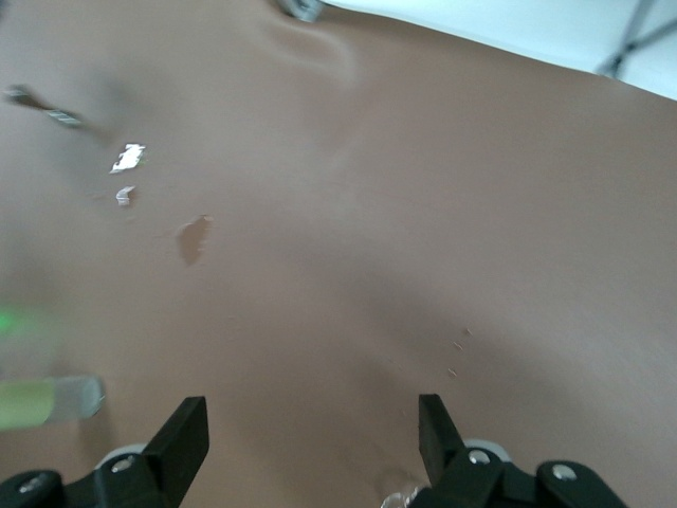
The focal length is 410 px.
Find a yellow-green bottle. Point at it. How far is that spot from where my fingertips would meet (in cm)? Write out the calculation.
Where the fingertips would meet: pixel (314, 404), depth ≈ 16.4 cm
Yellow-green bottle: pixel (48, 401), depth ≈ 63.5 cm
Forward = object depth − fingertip depth = 63.5 − 16.4 = 47.1 cm
Right of the fingertips ≈ -44.8 cm
Down from the fingertips ≈ 16.9 cm
Straight-line distance = √(forward² + right² + down²) = √(47.1² + (-44.8)² + 16.9²) = 67.2 cm
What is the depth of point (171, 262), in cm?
70.4
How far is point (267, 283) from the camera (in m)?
0.603
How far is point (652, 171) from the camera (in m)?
0.410
